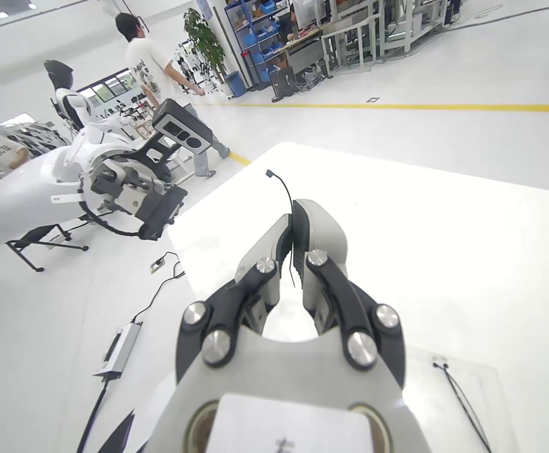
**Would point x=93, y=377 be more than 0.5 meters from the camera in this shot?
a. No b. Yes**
b

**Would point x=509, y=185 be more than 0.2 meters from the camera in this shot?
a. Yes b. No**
a

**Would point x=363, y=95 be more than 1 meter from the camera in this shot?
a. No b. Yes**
b

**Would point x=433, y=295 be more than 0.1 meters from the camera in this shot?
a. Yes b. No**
a

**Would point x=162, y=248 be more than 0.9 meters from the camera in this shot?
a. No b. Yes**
b

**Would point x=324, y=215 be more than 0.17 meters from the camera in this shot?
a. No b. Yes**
a

